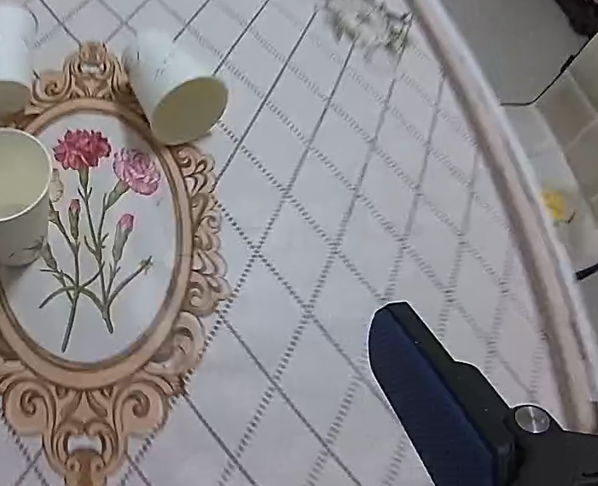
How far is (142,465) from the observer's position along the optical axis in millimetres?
324

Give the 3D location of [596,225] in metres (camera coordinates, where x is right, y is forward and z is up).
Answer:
(0.649, 1.002, 0.006)

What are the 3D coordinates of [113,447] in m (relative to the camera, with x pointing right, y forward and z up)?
(-0.116, 0.323, -0.142)

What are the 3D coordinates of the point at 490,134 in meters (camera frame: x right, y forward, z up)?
(0.228, 0.575, 0.114)

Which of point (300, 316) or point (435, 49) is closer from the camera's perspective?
point (300, 316)

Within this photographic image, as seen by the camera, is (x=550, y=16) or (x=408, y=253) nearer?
(x=408, y=253)

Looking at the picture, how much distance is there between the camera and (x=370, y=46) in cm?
59.0

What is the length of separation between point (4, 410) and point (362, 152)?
1.258 ft

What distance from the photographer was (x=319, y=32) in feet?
1.884

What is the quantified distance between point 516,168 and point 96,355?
1.551 ft

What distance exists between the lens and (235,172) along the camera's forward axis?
17.80 inches

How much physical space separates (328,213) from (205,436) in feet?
0.700

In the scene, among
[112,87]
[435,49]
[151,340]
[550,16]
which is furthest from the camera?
[550,16]

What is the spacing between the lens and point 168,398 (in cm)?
35.0

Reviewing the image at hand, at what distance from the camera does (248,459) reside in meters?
0.349

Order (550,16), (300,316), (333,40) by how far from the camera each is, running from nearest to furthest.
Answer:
(300,316)
(333,40)
(550,16)

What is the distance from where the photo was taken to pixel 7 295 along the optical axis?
0.342 meters

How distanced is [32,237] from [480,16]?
226.9 centimetres

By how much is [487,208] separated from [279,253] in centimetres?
23.7

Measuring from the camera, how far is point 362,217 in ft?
1.541

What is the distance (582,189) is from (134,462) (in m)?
1.044

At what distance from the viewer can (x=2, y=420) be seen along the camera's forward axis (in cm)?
30.3

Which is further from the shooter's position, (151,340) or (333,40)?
(333,40)
